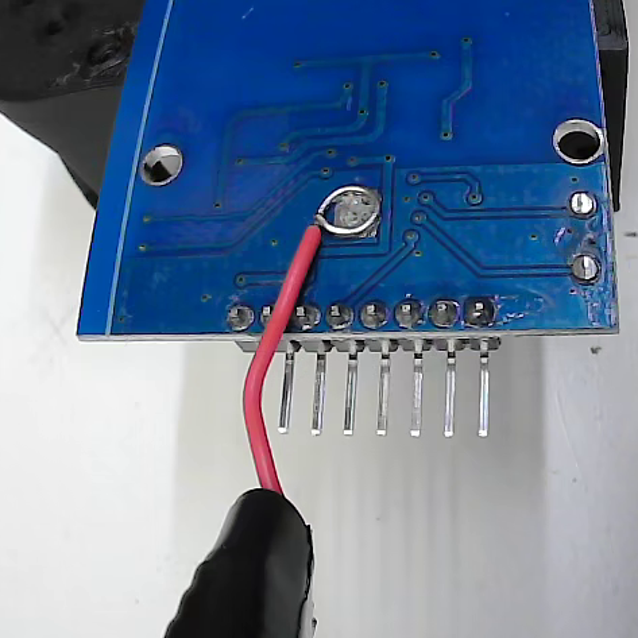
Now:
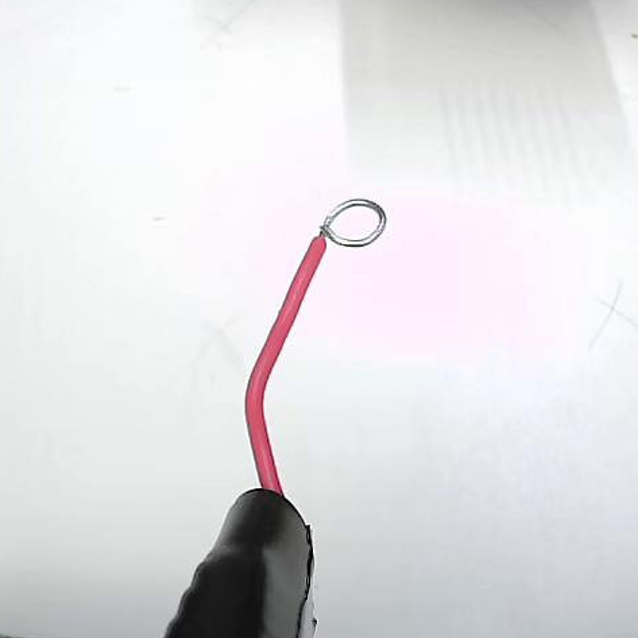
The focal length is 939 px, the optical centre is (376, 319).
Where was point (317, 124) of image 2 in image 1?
[137, 496]
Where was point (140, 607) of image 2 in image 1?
out of view
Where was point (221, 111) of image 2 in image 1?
[39, 459]
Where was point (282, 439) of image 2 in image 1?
out of view
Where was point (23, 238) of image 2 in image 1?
out of view
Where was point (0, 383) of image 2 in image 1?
out of view
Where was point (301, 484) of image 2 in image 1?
out of view
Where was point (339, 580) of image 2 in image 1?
out of view
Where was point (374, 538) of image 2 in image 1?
out of view
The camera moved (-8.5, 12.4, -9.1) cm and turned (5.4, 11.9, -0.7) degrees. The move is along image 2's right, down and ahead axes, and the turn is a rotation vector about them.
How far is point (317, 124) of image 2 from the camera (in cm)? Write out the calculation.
Match in image 1: (137, 496)
Lens distortion: too large to triangulate
Depth ~ 28.8 cm
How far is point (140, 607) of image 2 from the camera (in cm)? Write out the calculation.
Match in image 1: out of view, so can't triangulate
Depth ~ 22.3 cm
